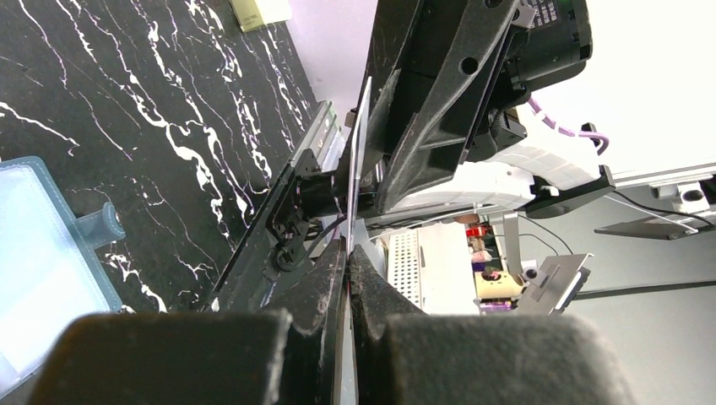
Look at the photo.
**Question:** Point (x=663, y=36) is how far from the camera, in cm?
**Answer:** Roughly 55.6 centimetres

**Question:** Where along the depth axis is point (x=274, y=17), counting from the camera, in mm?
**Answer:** Roughly 484 millimetres

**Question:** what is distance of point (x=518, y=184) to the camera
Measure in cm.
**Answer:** Roughly 48.6 centimetres

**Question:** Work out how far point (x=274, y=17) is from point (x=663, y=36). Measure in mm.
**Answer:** Roughly 587 millimetres

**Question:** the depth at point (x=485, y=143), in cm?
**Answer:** Roughly 31.7 centimetres

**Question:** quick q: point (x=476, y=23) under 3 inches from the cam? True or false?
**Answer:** False

